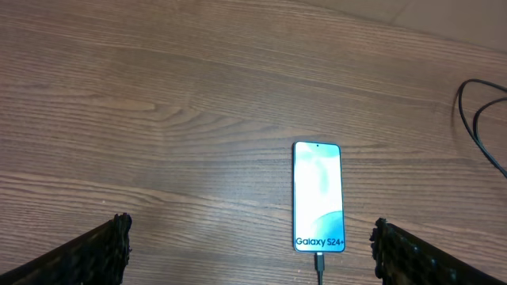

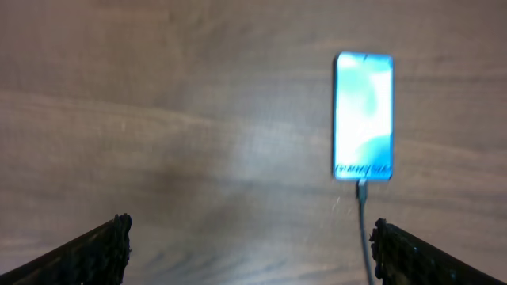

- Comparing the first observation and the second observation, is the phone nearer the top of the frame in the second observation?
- yes
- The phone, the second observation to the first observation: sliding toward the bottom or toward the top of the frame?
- toward the bottom
